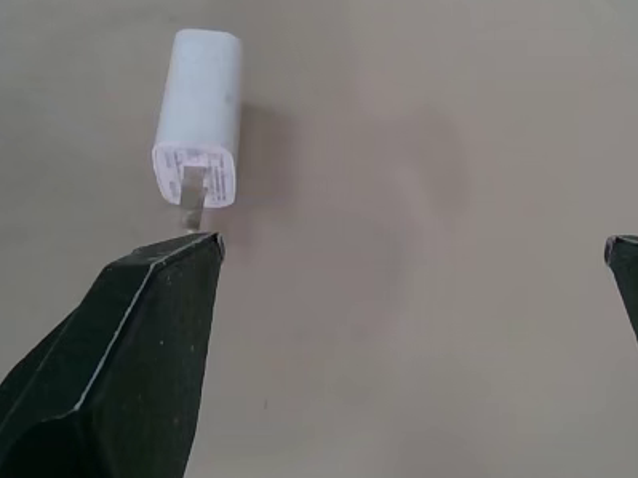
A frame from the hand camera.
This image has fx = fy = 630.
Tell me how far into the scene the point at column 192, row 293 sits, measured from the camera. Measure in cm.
9 centimeters

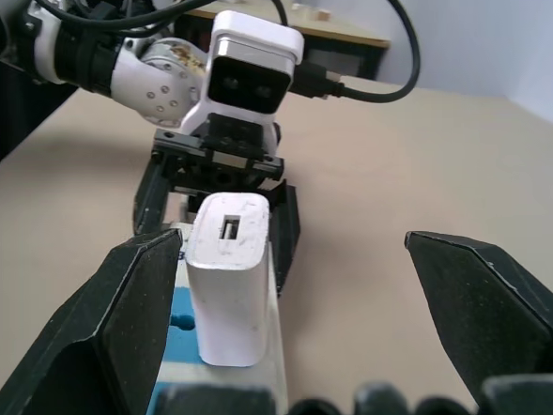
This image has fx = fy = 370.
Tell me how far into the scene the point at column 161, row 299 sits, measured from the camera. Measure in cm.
9 centimeters

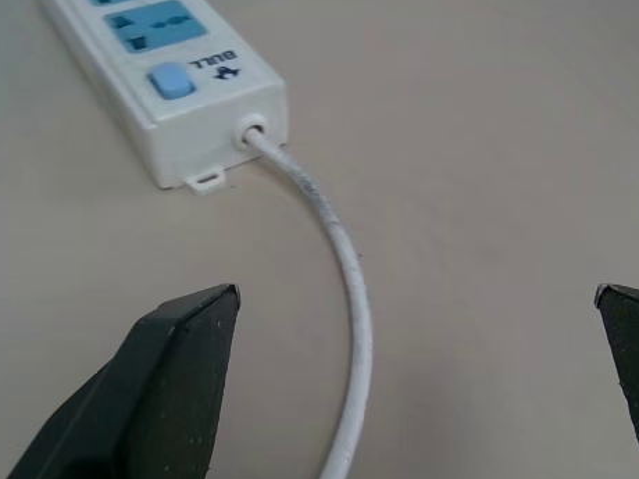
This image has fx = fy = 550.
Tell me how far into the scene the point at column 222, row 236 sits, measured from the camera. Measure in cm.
20 centimeters

